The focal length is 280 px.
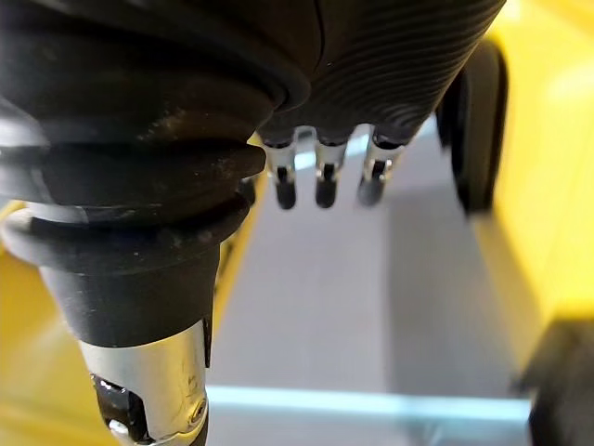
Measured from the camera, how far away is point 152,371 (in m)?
0.082

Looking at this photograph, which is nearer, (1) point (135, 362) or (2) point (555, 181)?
(1) point (135, 362)

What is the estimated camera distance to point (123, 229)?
61 millimetres

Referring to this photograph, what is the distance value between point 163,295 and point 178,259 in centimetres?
1.4

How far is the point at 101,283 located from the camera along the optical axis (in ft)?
0.215

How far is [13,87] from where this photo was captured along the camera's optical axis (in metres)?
0.042

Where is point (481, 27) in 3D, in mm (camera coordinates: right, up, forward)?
(42, 46, 61)

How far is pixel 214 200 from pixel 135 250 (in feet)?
0.068

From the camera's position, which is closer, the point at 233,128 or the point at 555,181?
the point at 233,128

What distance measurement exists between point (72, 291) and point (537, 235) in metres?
0.258

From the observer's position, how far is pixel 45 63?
1.59 inches

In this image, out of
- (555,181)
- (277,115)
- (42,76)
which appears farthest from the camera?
(555,181)

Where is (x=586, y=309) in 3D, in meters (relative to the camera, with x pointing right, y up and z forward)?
(0.217, -0.056, 0.201)

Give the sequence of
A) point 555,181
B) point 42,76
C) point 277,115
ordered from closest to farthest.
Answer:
point 42,76, point 277,115, point 555,181

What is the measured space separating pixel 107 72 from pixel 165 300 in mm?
52

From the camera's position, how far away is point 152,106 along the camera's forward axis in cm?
4.8

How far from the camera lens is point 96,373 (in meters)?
0.079

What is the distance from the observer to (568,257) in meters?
0.164

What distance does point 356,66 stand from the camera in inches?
2.75

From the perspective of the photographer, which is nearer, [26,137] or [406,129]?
[26,137]

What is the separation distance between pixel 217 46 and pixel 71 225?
1.87 inches

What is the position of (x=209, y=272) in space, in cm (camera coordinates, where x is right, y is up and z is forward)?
(-2.3, -1.1, 8.0)
